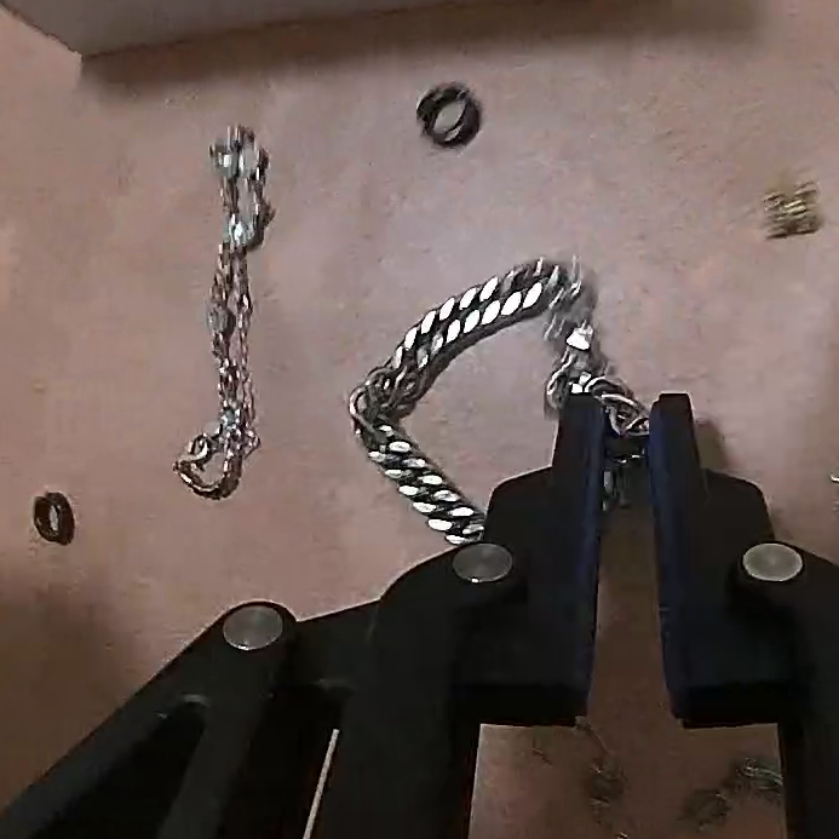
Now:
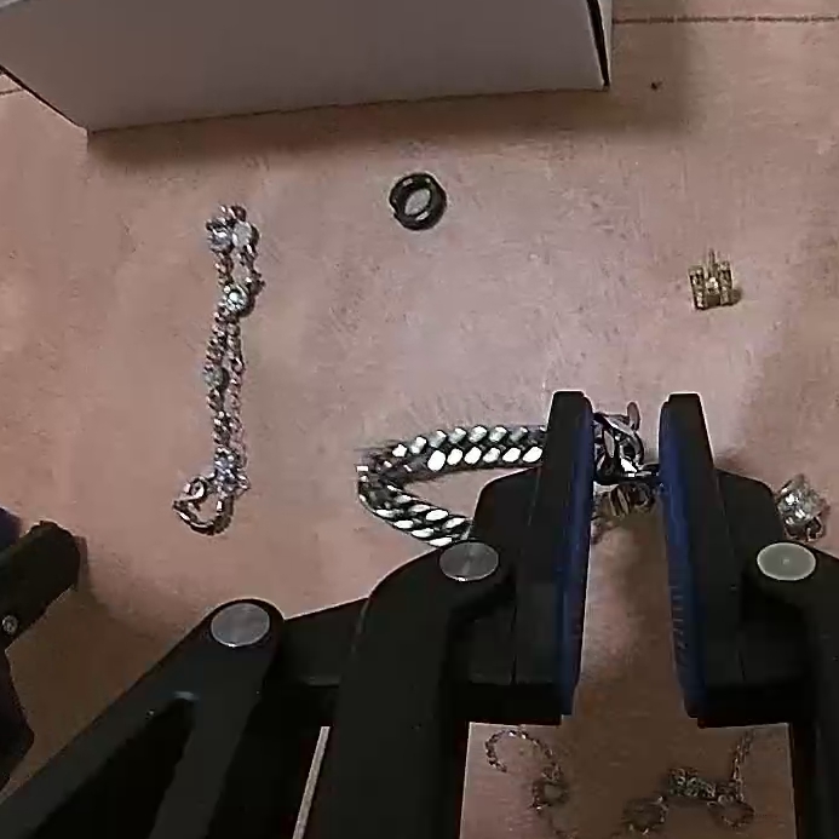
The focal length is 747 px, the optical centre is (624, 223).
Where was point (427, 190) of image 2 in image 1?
[461, 103]
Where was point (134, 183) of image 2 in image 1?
[133, 109]
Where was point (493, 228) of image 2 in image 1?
[537, 145]
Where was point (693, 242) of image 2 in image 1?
[765, 162]
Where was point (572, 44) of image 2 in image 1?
out of view
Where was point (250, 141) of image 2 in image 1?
[259, 56]
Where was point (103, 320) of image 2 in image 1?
[98, 260]
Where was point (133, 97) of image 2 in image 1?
[130, 13]
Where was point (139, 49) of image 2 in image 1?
out of view
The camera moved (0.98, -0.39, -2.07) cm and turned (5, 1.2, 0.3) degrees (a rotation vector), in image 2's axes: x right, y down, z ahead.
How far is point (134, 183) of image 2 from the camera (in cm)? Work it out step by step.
In image 1: (133, 109)
Lens distortion: too large to triangulate
Estimated depth ≈ 19.3 cm
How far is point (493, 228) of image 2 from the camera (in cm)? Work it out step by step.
In image 1: (537, 145)
Lens distortion: small
With the camera's turn undone = (537, 145) rotated by (-5, -1.2, -0.3) degrees = (521, 211)
Shift in x = 521 - 493 = 28 px
Pixels from centre = 521 - 624 = -103 px
Depth = (focal length · move right - pixels from centre · move ahead) / shift = (747 · 0.98 - (-103) · (-2.07)) / 28 = (732.06 - 213.21) / 28 = 518.85 / 28 = 18.5 cm
